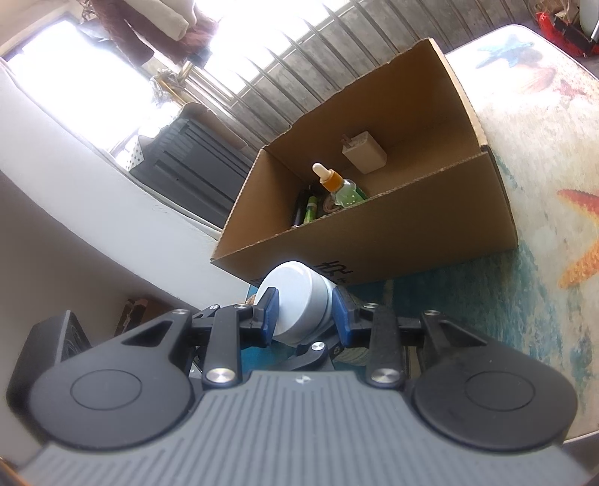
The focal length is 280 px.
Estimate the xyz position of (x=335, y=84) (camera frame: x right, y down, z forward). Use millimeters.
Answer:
(226, -1083, 1698)

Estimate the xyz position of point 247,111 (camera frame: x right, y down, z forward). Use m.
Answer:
(-0.458, -1.072, 2.100)

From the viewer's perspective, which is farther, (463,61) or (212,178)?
(212,178)

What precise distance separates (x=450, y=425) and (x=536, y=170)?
26.2cm

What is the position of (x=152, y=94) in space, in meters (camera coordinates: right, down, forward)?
(-1.233, -1.198, 1.805)

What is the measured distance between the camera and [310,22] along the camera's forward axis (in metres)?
1.352

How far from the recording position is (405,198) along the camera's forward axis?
159 mm

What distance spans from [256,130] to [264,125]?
8.1cm

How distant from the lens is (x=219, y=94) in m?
1.991

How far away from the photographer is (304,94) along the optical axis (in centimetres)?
185.4

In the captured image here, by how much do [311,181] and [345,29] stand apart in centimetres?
144.6

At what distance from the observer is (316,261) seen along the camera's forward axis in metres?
0.242

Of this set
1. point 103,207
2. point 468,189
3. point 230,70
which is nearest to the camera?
point 468,189

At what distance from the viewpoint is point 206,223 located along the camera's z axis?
3.790 ft

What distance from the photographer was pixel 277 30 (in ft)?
4.816

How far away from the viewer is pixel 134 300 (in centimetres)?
105.9

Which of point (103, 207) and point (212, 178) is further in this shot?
point (212, 178)

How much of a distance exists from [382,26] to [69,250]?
1.862 metres

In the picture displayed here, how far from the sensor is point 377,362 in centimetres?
6.7

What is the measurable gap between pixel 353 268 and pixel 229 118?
7.409 feet

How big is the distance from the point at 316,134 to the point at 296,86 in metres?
1.735

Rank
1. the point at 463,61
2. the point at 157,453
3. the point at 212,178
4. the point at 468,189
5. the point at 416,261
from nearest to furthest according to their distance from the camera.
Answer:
the point at 157,453
the point at 468,189
the point at 416,261
the point at 463,61
the point at 212,178
